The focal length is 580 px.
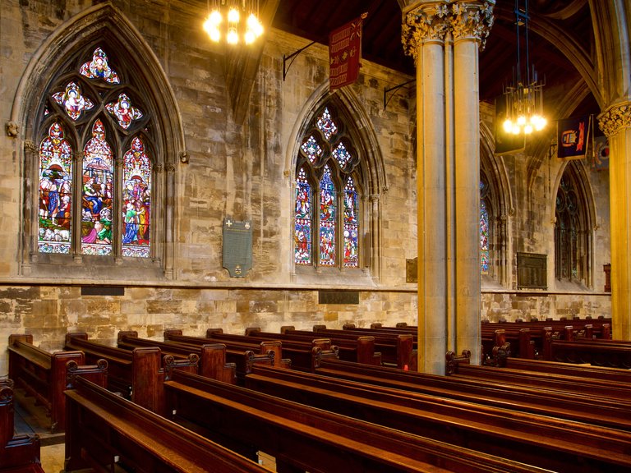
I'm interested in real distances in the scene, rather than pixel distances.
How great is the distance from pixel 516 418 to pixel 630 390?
2359 millimetres

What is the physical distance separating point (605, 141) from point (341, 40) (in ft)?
52.3

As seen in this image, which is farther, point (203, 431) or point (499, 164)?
point (499, 164)

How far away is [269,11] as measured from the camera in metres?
12.9

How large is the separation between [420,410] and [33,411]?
5828 millimetres

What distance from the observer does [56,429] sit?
21.8ft

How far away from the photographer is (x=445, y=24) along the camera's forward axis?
8846 millimetres

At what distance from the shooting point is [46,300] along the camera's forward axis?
35.4 feet

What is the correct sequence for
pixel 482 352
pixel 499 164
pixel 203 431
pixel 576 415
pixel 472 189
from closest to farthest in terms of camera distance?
pixel 576 415
pixel 203 431
pixel 472 189
pixel 482 352
pixel 499 164

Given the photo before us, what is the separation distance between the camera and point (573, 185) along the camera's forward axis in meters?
24.9

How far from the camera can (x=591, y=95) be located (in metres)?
21.9

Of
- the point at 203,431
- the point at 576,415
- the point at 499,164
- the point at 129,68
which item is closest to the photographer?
the point at 576,415

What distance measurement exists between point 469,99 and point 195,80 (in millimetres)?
6972

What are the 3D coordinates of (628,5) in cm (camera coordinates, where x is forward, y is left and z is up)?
(1290, -681, 504)

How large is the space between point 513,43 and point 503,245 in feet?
23.1

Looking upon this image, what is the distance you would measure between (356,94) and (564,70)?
8.87 m

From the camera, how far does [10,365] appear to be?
9904 millimetres

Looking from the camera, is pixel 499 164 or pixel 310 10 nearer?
pixel 310 10

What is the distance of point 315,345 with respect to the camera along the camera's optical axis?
8.35 meters

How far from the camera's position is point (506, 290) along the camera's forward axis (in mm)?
20448

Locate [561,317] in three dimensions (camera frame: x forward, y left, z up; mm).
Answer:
(22853, -9526, -3140)

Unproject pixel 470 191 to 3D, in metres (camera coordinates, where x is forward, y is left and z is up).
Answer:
(8.59, -2.27, 0.66)

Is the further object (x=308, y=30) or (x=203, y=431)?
(x=308, y=30)
